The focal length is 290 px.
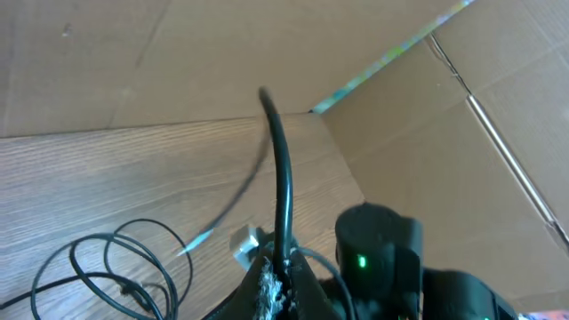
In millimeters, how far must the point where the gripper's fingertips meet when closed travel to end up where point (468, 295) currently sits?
241

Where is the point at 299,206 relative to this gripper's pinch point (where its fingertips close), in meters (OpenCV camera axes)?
(0.038, 0.093, 0.701)

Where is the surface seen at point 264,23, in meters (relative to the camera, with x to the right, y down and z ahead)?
(-0.036, -0.231, 0.486)

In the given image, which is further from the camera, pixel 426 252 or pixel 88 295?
pixel 426 252

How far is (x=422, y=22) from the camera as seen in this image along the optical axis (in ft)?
2.595

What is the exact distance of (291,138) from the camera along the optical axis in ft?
3.014

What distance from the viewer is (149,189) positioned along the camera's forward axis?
1.775 ft

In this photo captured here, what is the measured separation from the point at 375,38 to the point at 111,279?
770 mm

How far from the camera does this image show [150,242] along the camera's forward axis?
50.0 cm

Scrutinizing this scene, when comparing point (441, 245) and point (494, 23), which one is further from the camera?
point (441, 245)

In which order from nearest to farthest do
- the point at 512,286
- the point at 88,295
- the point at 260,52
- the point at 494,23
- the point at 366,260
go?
the point at 366,260, the point at 88,295, the point at 260,52, the point at 494,23, the point at 512,286

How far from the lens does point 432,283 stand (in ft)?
0.882

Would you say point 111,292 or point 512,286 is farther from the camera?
point 512,286

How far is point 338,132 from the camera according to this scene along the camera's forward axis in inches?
42.74

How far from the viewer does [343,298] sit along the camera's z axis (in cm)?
26.3

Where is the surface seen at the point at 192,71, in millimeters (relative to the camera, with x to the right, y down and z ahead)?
(-165, -158, 512)

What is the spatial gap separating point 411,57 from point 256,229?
83.5 centimetres

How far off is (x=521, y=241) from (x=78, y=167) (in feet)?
3.468

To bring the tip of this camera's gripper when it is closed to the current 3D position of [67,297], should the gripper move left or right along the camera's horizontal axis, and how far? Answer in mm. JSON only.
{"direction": "left", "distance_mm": 301}

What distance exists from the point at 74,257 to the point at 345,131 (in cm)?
87.3

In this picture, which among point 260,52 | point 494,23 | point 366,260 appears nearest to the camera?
point 366,260

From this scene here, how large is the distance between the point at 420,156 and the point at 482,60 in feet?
1.022

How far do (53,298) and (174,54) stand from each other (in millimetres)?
384

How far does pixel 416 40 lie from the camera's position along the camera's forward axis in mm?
867

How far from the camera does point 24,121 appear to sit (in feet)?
1.387

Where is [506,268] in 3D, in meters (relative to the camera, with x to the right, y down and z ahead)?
(0.628, 0.306, 0.814)

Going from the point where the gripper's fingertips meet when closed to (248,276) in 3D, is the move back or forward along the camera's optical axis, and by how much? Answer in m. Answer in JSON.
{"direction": "back", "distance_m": 0.023}
